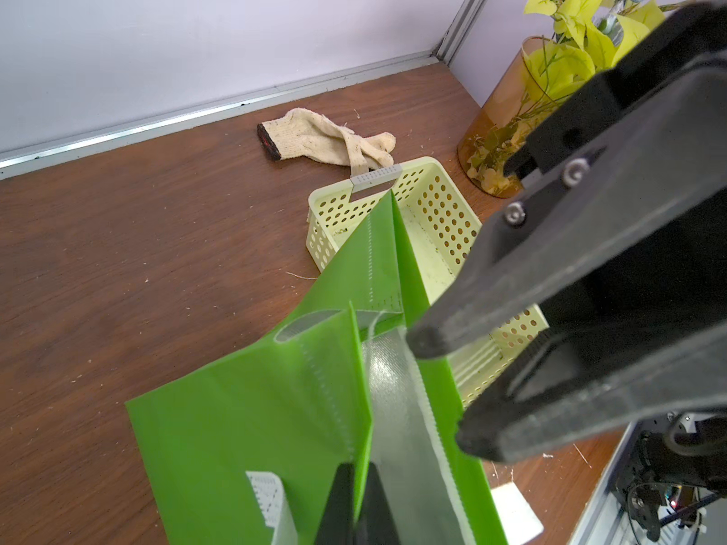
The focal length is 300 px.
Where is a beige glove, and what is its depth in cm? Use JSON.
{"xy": [303, 133], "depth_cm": 46.8}
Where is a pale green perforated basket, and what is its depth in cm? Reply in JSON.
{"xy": [442, 224], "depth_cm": 45.8}
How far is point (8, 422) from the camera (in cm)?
26.7
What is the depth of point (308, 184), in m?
0.455
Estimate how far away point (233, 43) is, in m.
0.407
